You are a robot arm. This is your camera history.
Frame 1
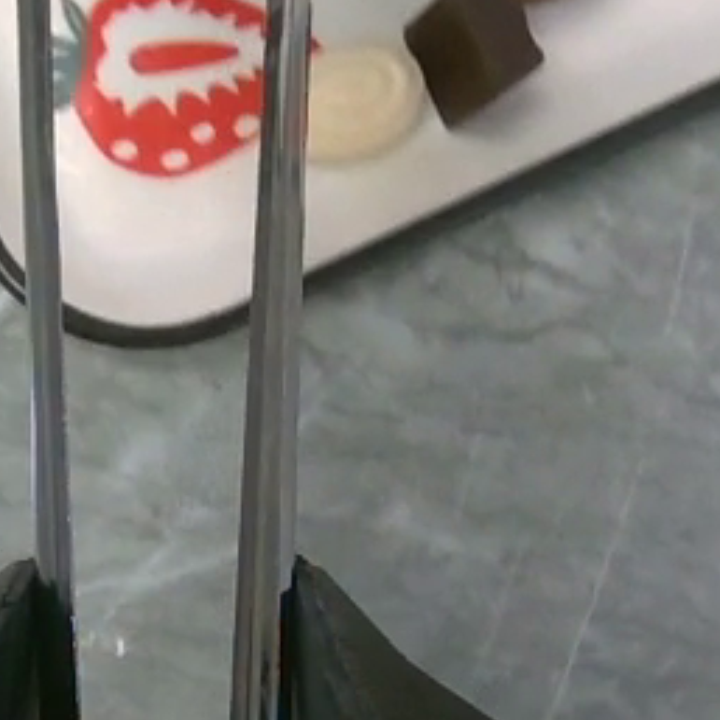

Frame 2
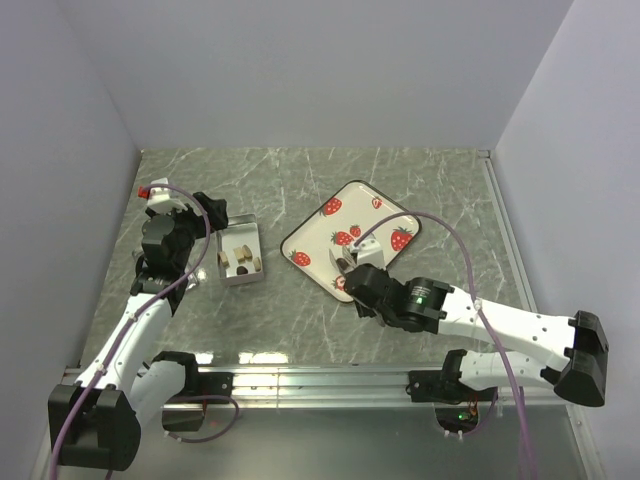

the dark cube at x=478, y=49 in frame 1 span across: 2.7 cm
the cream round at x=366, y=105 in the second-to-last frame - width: 2.8 cm
